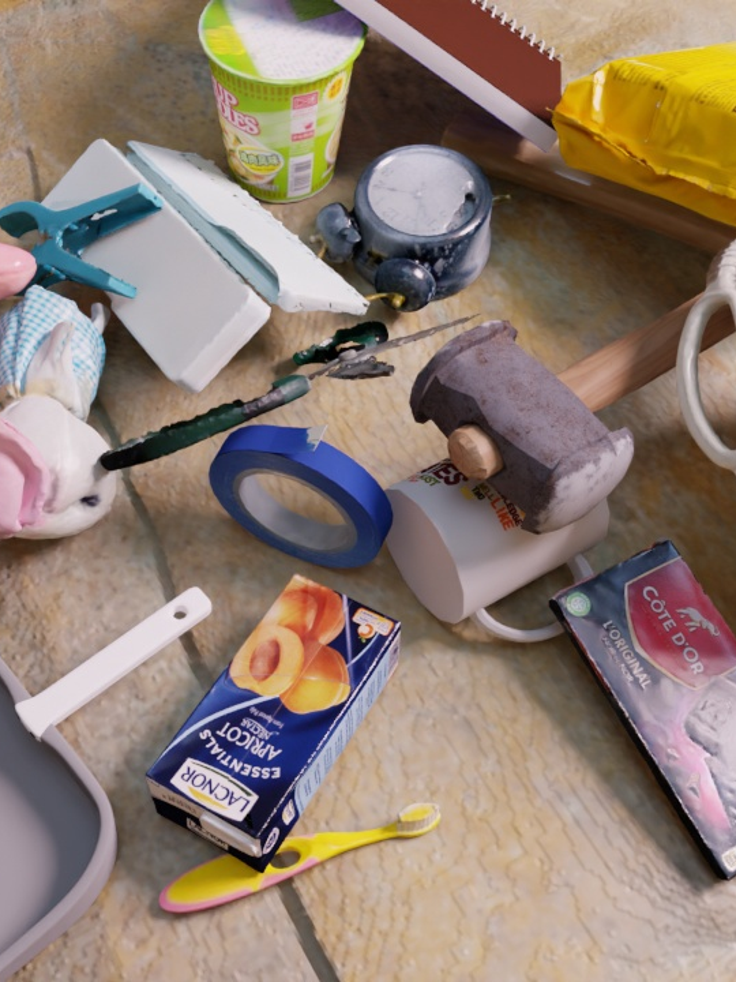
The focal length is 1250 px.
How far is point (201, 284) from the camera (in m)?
0.693
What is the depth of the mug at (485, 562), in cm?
63.4
